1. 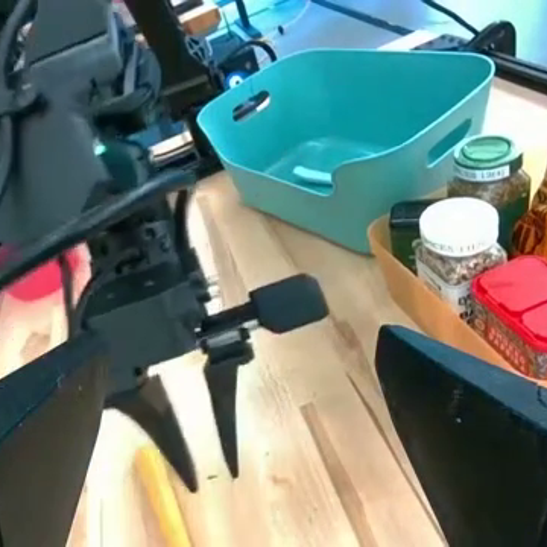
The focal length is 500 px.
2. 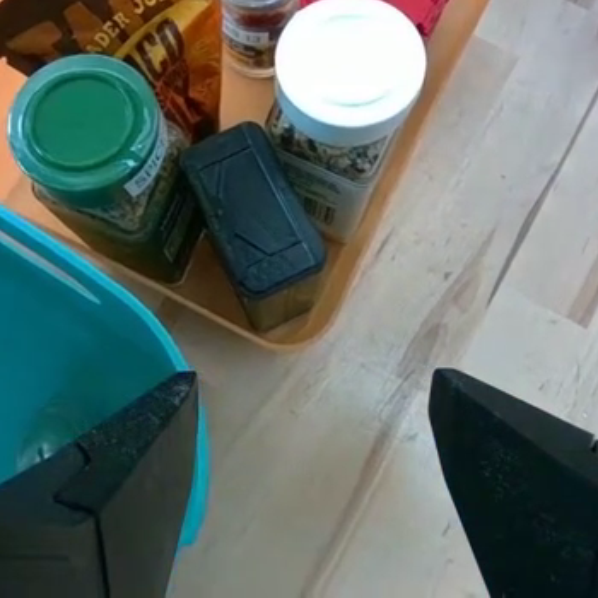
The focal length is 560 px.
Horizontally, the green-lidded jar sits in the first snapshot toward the right.
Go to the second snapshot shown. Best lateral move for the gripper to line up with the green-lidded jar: left.
